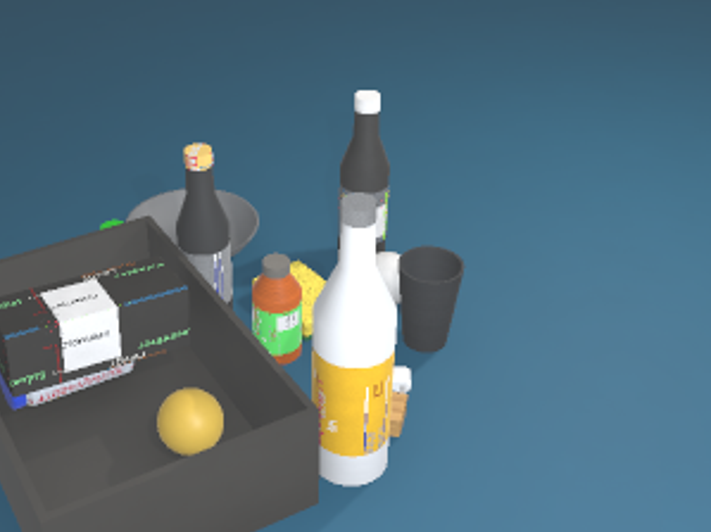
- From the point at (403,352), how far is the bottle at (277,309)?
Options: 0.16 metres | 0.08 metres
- 0.16 metres
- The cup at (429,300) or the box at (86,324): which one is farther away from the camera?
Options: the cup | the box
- the cup
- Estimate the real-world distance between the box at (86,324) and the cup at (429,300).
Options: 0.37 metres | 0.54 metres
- 0.37 metres
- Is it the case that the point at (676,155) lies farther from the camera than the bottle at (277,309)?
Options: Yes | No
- Yes
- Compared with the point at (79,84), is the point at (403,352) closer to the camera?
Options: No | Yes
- Yes
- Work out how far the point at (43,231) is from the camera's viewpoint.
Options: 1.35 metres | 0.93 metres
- 1.35 metres
